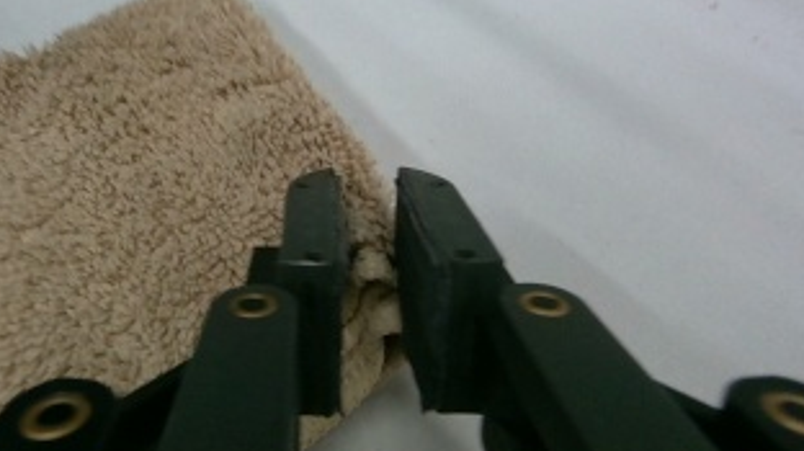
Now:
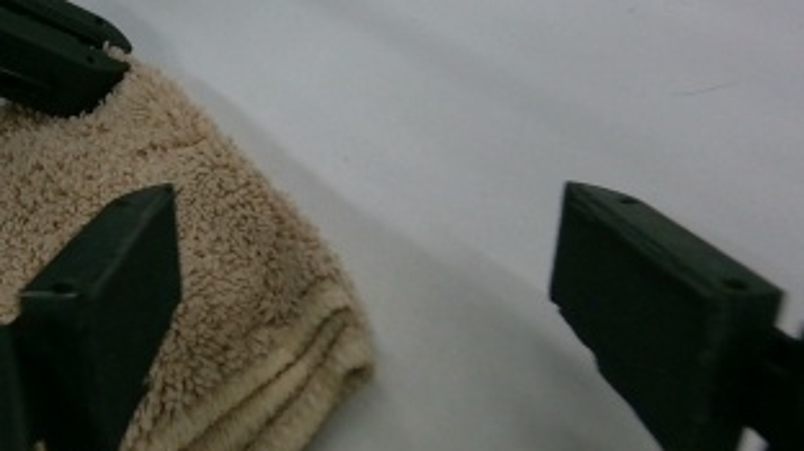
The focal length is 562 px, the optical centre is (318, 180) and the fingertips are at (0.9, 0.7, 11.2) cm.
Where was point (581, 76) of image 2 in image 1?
[690, 95]
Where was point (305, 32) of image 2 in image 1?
[403, 11]
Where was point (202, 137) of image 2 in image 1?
[285, 76]
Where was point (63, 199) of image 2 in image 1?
[144, 135]
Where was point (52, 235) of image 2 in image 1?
[129, 166]
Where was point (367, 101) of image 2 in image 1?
[458, 88]
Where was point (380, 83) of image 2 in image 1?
[474, 72]
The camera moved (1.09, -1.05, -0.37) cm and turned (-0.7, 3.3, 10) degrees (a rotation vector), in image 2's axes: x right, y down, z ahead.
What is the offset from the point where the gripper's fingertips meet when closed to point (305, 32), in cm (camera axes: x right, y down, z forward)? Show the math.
In image 1: (403, 11)
Lens distortion: small
Without the rotation = (403, 11) rotated by (0.7, -3.3, -10) degrees = (339, -5)
Disparity in y = -5 − 32 = -37 px
Pixels from centre = -5 − 180 = -185 px
Depth = (focal length × move down − pixels from centre × move ahead) / disparity = (562 × (-1.05) − (-185) × (-0.37)) / (-37) = (-590.1 − 68.45) / (-37) = -658.55 / (-37) = 17.8 cm
Right of the camera = (x − centre x) × depth / focal length = (305 − 318) × 17.8 / 562 = -0.4 cm
Down from the camera = (y − centre y) × depth / focal length = (32 − 180) × 17.8 / 562 = -4.7 cm
Offset = (right, down, depth) − fingertips = (-0.4, -4.7, 17.8) − (0.9, 0.7, 11.2) = (-1.3, -5.4, 6.6) cm
Between the fingers? no
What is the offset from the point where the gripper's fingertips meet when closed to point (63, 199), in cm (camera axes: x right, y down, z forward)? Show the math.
In image 1: (144, 135)
Lens distortion: small
Without the rotation = (144, 135) rotated by (0.7, -3.3, -10) degrees = (102, 162)
Disparity in x = 102 − 63 = 39 px
Pixels from centre = 102 − 318 = -216 px
Depth = (focal length × move right − pixels from centre × move ahead) / disparity = (562 × 1.09 − (-216) × (-0.37)) / 39 = (612.58 − 79.92) / 39 = 532.66 / 39 = 13.7 cm
Right of the camera = (x − centre x) × depth / focal length = (63 − 318) × 13.7 / 562 = -6.2 cm
Down from the camera = (y − centre y) × depth / focal length = (199 − 180) × 13.7 / 562 = 0.5 cm
Offset = (right, down, depth) − fingertips = (-6.2, 0.5, 13.7) − (0.9, 0.7, 11.2) = (-7.1, -0.2, 2.5) cm
Between the fingers? no
